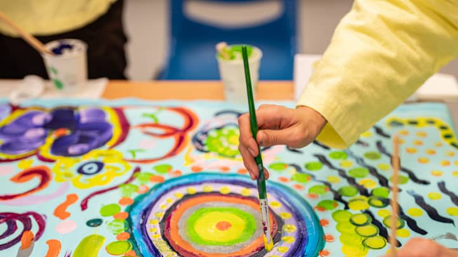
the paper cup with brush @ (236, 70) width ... 66 mm
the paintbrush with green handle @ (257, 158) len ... 260 mm
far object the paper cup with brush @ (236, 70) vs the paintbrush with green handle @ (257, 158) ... The paper cup with brush
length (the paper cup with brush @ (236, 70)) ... 99 mm
